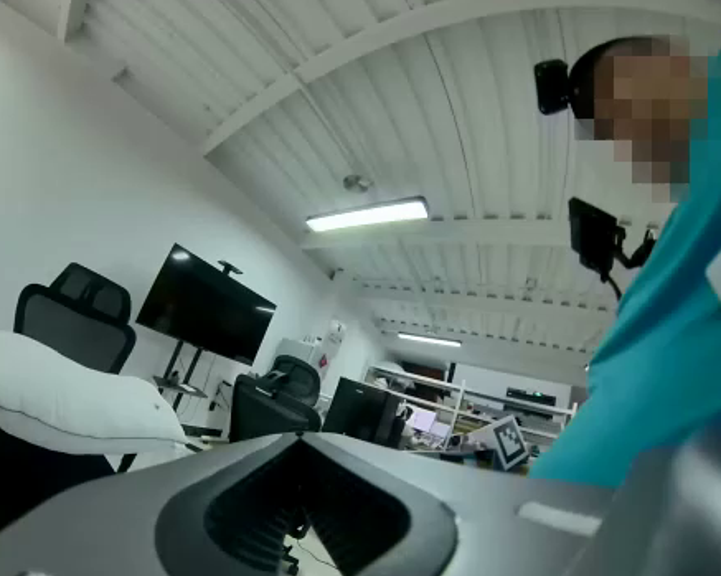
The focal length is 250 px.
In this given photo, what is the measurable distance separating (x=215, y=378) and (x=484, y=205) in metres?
3.04

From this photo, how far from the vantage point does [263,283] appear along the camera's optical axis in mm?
2814

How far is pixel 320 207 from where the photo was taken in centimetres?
271.4

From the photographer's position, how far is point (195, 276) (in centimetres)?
172.5

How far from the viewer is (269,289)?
2903mm

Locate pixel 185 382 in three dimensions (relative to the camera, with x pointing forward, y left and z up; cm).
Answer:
(177.8, 155.2, -83.7)

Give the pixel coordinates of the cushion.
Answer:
(61,388)

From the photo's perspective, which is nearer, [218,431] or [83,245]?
[83,245]

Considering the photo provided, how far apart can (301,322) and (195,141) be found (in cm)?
257.2

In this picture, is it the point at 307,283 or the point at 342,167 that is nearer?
the point at 342,167

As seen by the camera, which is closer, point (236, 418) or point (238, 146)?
point (236, 418)

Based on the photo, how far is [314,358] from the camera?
274.4 centimetres

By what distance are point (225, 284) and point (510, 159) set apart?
96.02 inches

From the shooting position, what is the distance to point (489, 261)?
8.894ft

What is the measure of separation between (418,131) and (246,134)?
4.809 ft

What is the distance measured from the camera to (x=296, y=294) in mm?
3312

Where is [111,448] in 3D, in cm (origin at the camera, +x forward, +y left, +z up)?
(34.8, 60.9, -39.8)

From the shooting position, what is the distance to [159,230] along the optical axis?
1.74 metres
